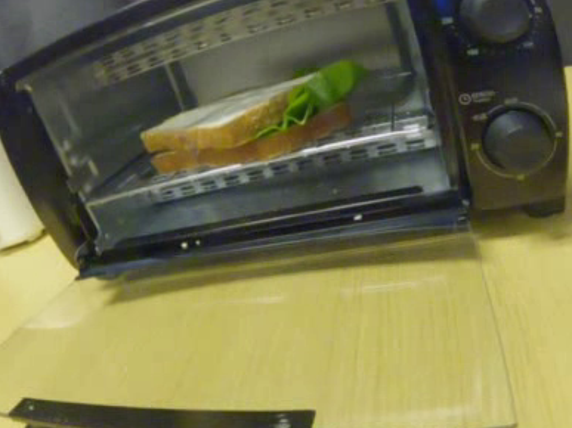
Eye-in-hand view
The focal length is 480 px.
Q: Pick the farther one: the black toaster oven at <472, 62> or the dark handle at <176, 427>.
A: The black toaster oven.
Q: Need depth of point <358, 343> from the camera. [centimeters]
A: 21.3 centimeters.
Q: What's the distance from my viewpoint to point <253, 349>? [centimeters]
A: 23.1 centimeters.
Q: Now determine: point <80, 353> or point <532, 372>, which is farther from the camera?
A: Point <80, 353>.
